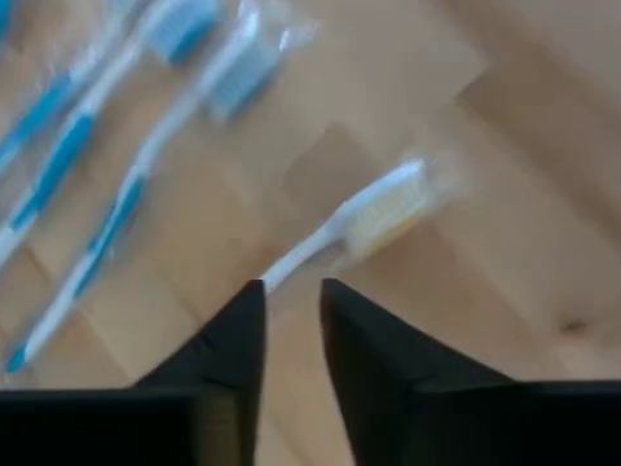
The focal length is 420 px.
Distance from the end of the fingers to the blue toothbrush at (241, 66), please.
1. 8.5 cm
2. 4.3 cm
1.
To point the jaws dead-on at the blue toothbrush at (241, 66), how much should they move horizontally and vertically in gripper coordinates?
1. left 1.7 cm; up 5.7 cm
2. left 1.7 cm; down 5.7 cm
1.
